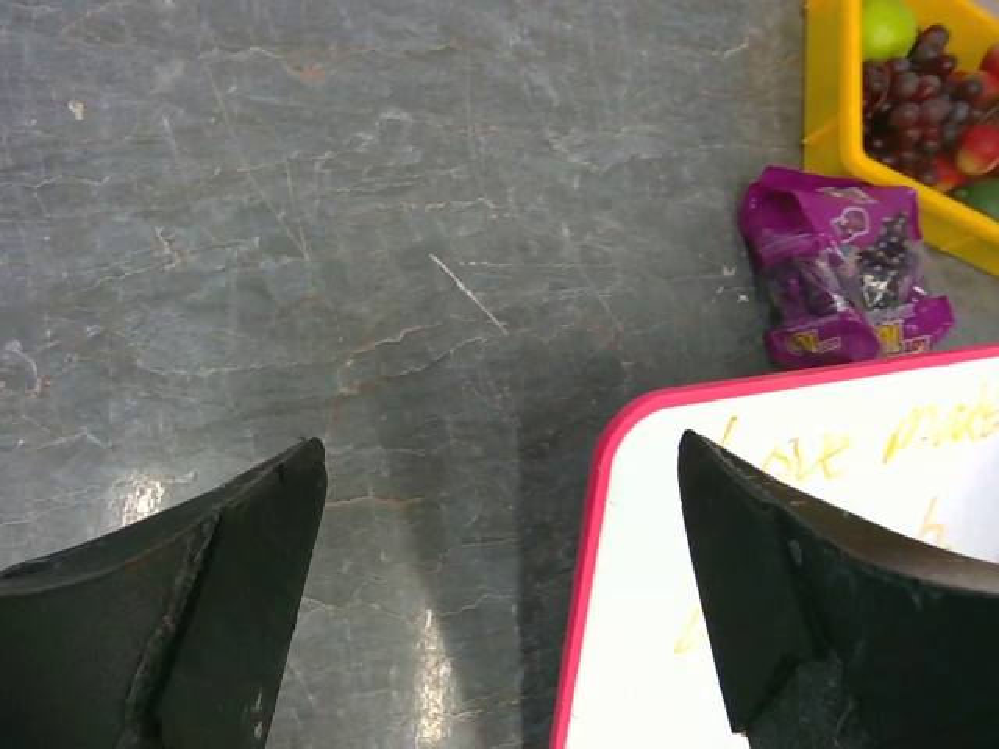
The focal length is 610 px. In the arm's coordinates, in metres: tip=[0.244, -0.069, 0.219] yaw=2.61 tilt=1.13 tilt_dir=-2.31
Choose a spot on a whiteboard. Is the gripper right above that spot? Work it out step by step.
Whiteboard: pixel (890, 440)
Going straight down, the gripper lands at: (358, 489)
Gap right in the image ≈ 0.221 m
Gap up in the image ≈ 0.017 m
Image right, in the arm's axes = (cos(yaw), sin(yaw)) = (cos(2.61), sin(2.61)) = (-0.862, 0.507)
Image up, in the arm's axes = (-sin(yaw), cos(yaw)) = (-0.507, -0.862)
Move = gap right · image right + gap up · image up = 0.221 · (-0.862, 0.507) + 0.017 · (-0.507, -0.862) = (-0.199, 0.097) m
Goal = tip + move = (0.244, -0.069) + (-0.199, 0.097) = (0.045, 0.028) m
Distance to move = √((-0.199)² + 0.097²) = 0.221 m
Lined up (within 0.02 m)? 0.221 ≥ 0.02, so no
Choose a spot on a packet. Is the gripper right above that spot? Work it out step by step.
Packet: pixel (837, 250)
Going straight down, the gripper lands at: (358, 489)
Gap right in the image ≈ 0.324 m
Gap up in the image ≈ 0.169 m
Image right, in the arm's axes = (cos(yaw), sin(yaw)) = (cos(2.61), sin(2.61)) = (-0.862, 0.507)
Image up, in the arm's axes = (-sin(yaw), cos(yaw)) = (-0.507, -0.862)
Move = gap right · image right + gap up · image up = 0.324 · (-0.862, 0.507) + 0.169 · (-0.507, -0.862) = (-0.365, 0.019) m
Goal = tip + move = (0.244, -0.069) + (-0.365, 0.019) = (-0.121, -0.050) m
Distance to move = √((-0.365)² + 0.019²) = 0.365 m
Lined up (within 0.02 m)? 0.365 ≥ 0.02, so no
